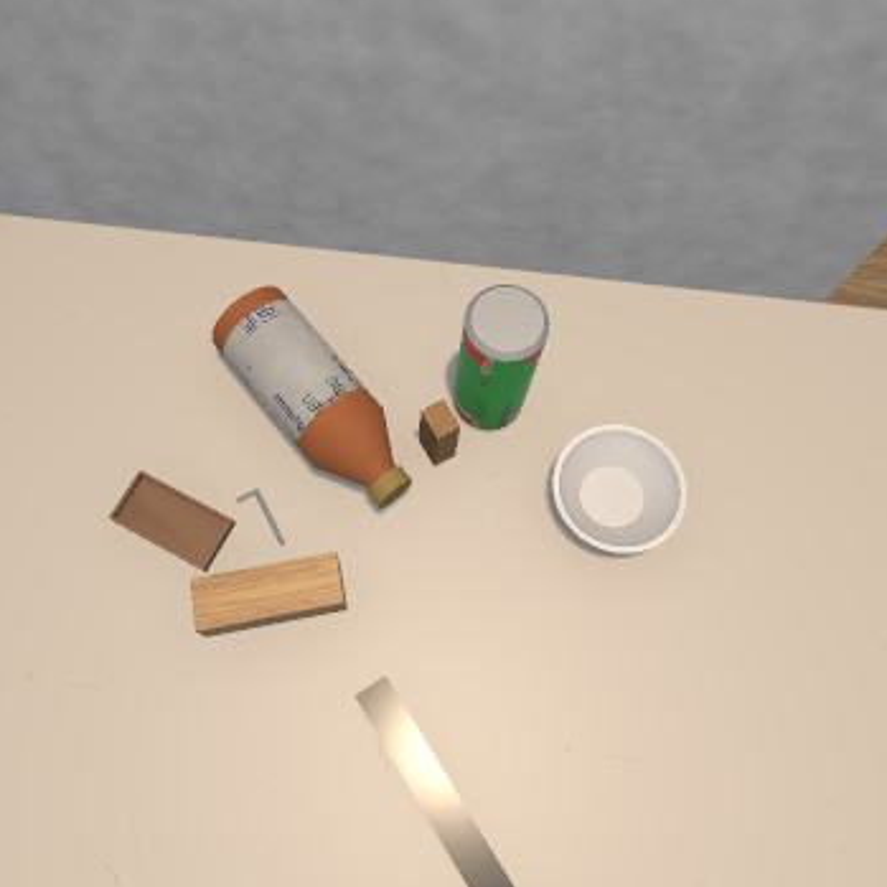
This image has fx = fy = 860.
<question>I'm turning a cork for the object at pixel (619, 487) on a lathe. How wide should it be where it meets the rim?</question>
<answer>9cm.</answer>
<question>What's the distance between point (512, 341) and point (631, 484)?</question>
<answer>17cm.</answer>
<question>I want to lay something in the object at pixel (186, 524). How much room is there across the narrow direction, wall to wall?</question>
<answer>4cm.</answer>
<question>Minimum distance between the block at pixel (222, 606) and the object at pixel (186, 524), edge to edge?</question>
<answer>1cm.</answer>
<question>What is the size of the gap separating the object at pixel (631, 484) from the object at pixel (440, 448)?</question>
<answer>7cm.</answer>
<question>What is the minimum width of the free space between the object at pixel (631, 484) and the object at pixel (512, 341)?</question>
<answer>4cm.</answer>
